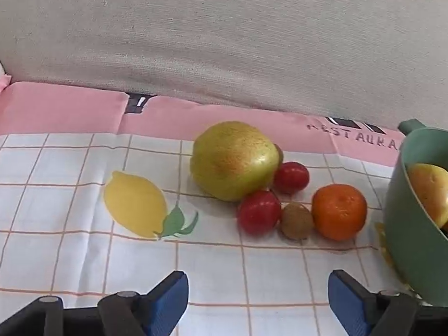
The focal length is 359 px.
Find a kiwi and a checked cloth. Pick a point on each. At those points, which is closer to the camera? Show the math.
Kiwi: pixel (297, 221), depth ≈ 27.2 cm
Checked cloth: pixel (63, 256), depth ≈ 21.9 cm
Comparison: 21.9 < 27.2
Closer to the camera: checked cloth
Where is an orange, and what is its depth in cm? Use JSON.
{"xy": [338, 210], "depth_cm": 26.8}
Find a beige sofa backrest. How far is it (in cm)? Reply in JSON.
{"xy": [207, 1], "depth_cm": 36.7}
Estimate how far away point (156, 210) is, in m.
0.266
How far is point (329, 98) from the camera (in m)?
0.457
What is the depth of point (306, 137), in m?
0.380
